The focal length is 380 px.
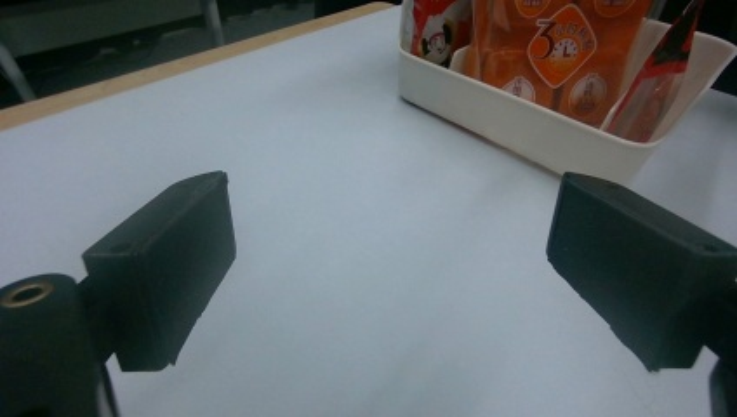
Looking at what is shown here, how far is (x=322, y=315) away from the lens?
201 mm

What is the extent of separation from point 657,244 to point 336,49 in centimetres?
44.5

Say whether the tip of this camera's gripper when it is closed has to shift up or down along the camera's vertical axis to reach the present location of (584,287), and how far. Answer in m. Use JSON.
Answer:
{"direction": "down", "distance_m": 0.022}

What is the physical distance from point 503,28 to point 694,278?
0.27m

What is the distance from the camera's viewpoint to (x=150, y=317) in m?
0.07

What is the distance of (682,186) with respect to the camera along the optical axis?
30.5 cm

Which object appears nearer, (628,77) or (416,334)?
(416,334)

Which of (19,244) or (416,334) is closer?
(416,334)

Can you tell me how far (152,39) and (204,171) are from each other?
204.6 centimetres

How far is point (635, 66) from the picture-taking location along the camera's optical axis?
330 millimetres

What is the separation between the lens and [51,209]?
24.1 centimetres

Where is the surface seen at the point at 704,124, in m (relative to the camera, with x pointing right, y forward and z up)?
(0.345, 0.384, 0.087)

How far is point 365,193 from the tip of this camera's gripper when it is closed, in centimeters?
16.6

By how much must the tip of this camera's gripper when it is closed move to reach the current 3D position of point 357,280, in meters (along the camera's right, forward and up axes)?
(-0.011, 0.111, -0.046)

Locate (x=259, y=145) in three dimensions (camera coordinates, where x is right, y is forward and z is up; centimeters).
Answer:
(-8.8, 30.7, 5.2)

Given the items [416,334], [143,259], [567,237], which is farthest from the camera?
[416,334]

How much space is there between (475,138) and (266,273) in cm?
21.8

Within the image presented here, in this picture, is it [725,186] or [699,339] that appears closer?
[699,339]

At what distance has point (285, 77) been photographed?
1.293 ft

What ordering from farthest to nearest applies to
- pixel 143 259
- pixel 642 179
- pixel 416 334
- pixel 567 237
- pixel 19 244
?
1. pixel 642 179
2. pixel 19 244
3. pixel 416 334
4. pixel 567 237
5. pixel 143 259

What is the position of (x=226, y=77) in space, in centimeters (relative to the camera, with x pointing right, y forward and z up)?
(-14.5, 38.4, 13.4)

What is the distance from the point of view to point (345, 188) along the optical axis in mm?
276

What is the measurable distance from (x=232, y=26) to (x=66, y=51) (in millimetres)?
809

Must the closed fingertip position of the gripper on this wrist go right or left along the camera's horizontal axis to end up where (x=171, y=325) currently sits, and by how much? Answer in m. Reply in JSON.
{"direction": "left", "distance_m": 0.042}

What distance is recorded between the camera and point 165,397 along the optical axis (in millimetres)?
165

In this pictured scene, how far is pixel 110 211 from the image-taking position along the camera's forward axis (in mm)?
244

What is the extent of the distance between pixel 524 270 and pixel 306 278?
133mm
